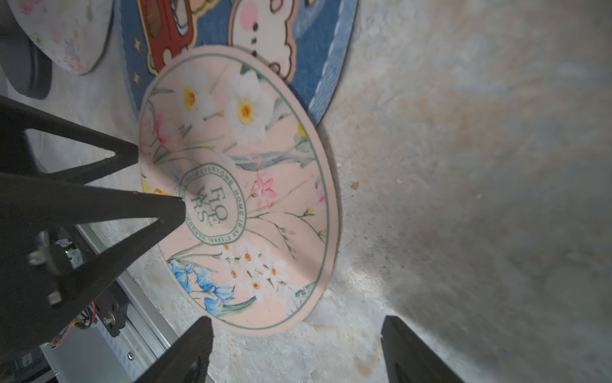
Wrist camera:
Guess how far the spot at pixel <197, 192> is from the lens. Give it in metres. Somewhere near 0.160 m.
Estimate how far from the lens the spot at pixel <275, 194> is. Give it in metres. It's 0.127 m away.
Checking: how far is the spot at pixel <424, 234> from my camera right now, in metres? Close to 0.093 m.
From the camera, how far is the spot at pixel <120, 16>, in metres? I'd say 0.162 m.
What distance is there between the spot at pixel <317, 18> and the spot at pixel <197, 192>, in metres? Best guess: 0.127 m.
How far away does the spot at pixel <501, 149> sit from the point where this was shot, in metres? The depth is 0.076 m.
